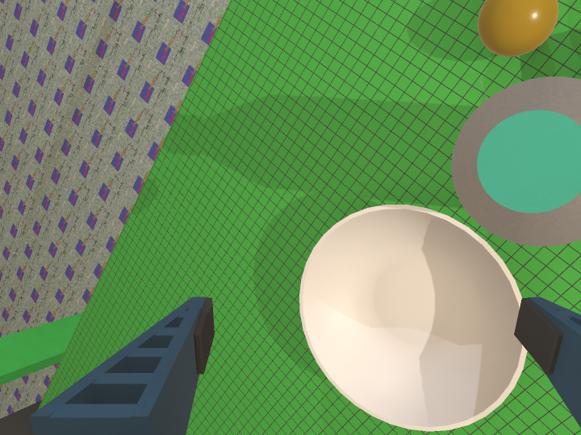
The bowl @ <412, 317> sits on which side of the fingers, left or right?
Right
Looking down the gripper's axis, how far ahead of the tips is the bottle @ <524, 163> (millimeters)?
23 mm
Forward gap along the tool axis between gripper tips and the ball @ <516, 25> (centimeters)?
16.1 cm
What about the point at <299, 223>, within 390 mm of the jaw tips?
Yes
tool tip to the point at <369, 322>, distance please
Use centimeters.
23.8 cm
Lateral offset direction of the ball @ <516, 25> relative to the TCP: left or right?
Right
